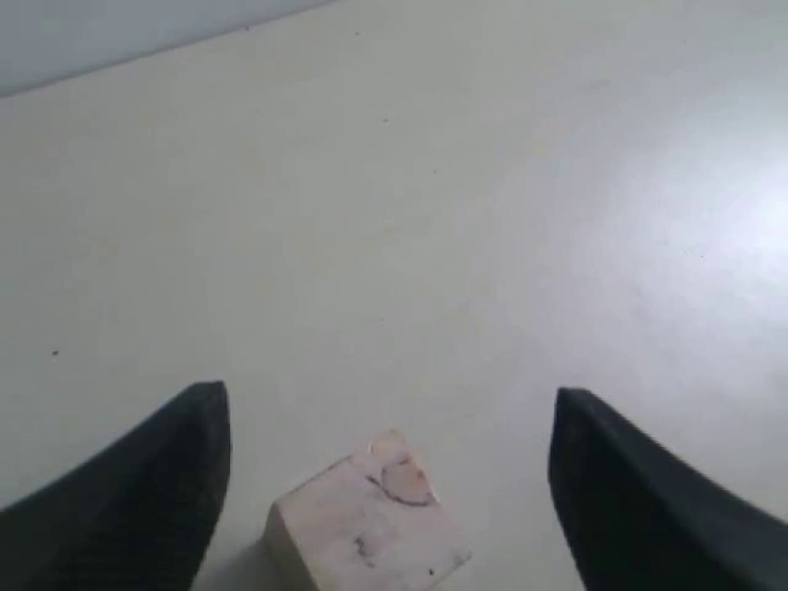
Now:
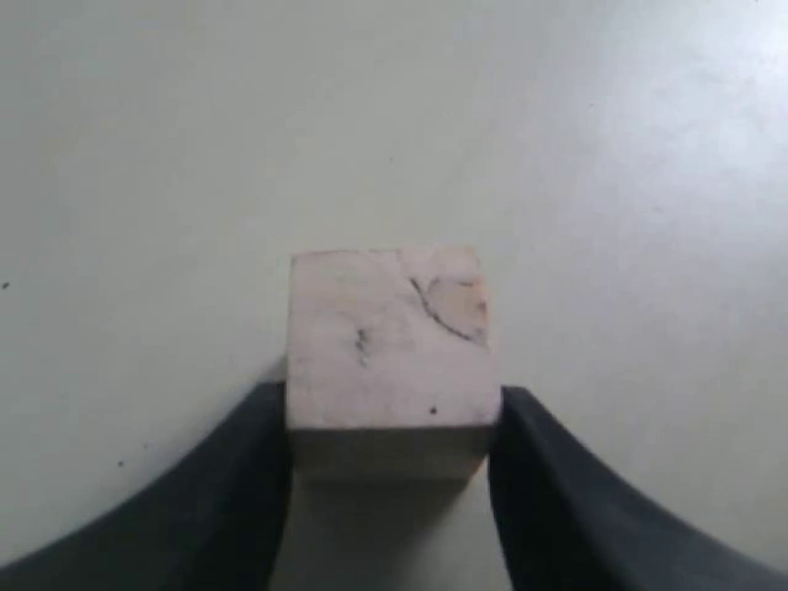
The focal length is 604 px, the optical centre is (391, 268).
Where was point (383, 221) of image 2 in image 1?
[356, 388]
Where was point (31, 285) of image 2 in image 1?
[68, 375]
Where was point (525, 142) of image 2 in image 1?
[485, 346]
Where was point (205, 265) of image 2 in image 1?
hidden
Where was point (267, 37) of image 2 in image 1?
[308, 196]
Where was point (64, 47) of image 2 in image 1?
[145, 162]
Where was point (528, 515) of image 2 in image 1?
on the gripper
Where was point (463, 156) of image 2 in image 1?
[434, 346]
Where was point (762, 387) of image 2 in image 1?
out of view
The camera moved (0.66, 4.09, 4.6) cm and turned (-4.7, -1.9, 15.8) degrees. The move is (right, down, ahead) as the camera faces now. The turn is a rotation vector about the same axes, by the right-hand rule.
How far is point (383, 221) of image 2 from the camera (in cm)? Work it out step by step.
In image 1: (356, 388)
Lens distortion: small
With the camera's turn undone = (356, 388) rotated by (4.7, 1.9, -15.8) degrees = (403, 340)
Shift in y = 340 − 221 = 119 px
Pixels from centre = 340 − 268 = 72 px
Depth = (focal length × move down − pixels from centre × move ahead) ÷ shift = (604 × 4.09 − 72 × 4.6) ÷ 119 = (2470.36 − 331.2) ÷ 119 = 2139.16 ÷ 119 = 18.0 cm
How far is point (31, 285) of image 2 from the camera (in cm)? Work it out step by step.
In image 1: (68, 375)
Lens distortion: small
With the camera's turn undone = (68, 375) rotated by (4.7, 1.9, -15.8) degrees = (131, 402)
Shift in y = 402 − 285 = 117 px
Pixels from centre = 402 − 268 = 134 px
Depth = (focal length × move down − pixels from centre × move ahead) ÷ shift = (604 × 4.09 − 134 × 4.6) ÷ 117 = (2470.36 − 616.4) ÷ 117 = 1853.96 ÷ 117 = 15.8 cm
